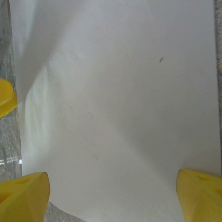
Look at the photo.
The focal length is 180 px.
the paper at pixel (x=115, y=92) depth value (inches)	5
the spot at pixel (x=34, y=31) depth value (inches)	8
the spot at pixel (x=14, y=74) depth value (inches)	9
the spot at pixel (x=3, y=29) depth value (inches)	10
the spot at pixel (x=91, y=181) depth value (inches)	6
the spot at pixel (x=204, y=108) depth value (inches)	3
